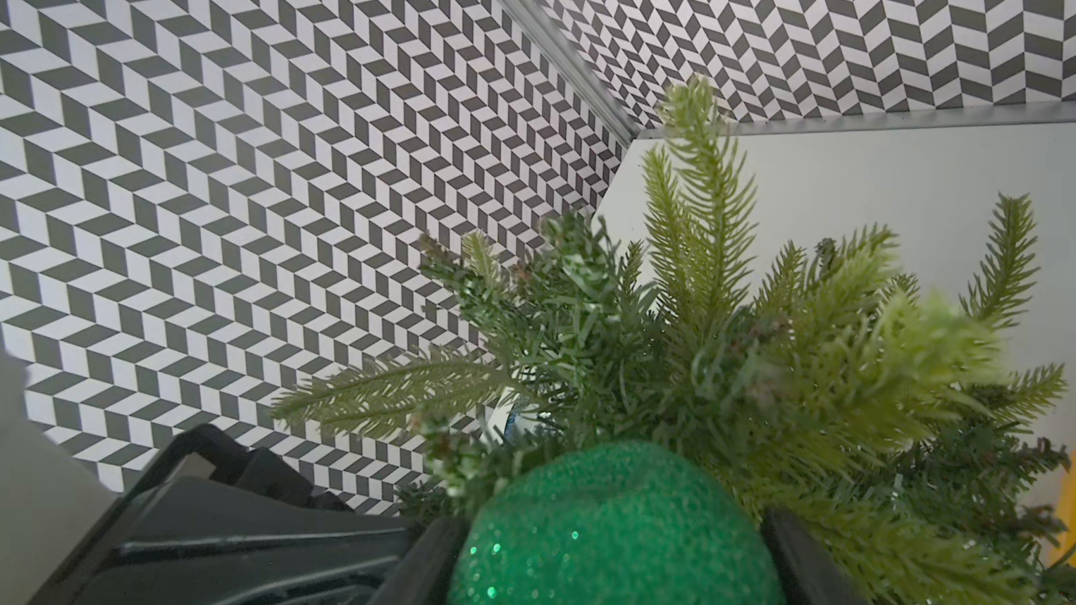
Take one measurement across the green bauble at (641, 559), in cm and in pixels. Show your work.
Actual size ≈ 4.9 cm
Edges: (457, 559), (773, 559)
Size in the image = 773 - 457 = 316 px
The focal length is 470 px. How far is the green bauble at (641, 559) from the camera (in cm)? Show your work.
Distance from the camera = focal length × actual size / size in the image = 470 × 4.9 / 316 = 7.3 cm
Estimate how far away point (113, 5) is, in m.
0.459
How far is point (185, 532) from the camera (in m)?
0.121
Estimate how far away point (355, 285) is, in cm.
64.9
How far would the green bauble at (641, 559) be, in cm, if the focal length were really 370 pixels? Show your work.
Distance from the camera = focal length × actual size / size in the image = 370 × 4.9 / 316 = 5.7 cm
